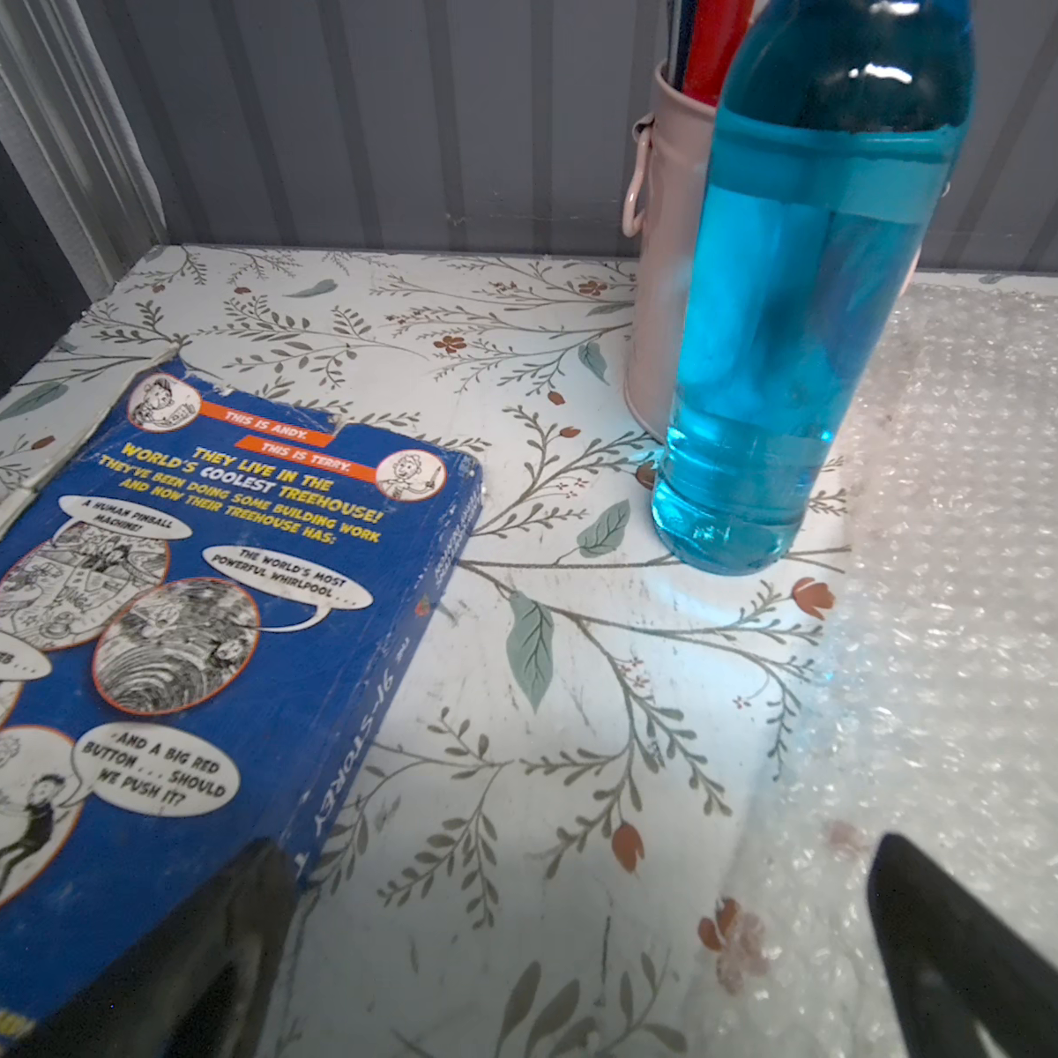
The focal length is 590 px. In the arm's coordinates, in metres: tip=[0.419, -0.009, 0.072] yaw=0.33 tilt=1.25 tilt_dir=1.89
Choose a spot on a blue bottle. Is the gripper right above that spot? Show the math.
Blue bottle: pixel (847, 97)
Where the gripper would land: (568, 951)
Gap right in the image ≈ 0.053 m
Gap up in the image ≈ 0.109 m
Image right, in the arm's axes = (cos(yaw), sin(yaw)) = (cos(0.33), sin(0.33)) = (0.946, 0.324)
Image up, in the arm's axes = (-sin(yaw), cos(yaw)) = (-0.324, 0.946)
Move = gap right × image right + gap up × image up = 0.053 × (0.946, 0.324) + 0.109 × (-0.324, 0.946) = (0.015, 0.120) m
Goal = tip + move = (0.419, -0.009) + (0.015, 0.120) = (0.434, 0.111) m
Length of the move = √(0.015² + 0.120²) = 0.121 m
Lined up (within 0.02 m)? 0.121 ≥ 0.02, so no
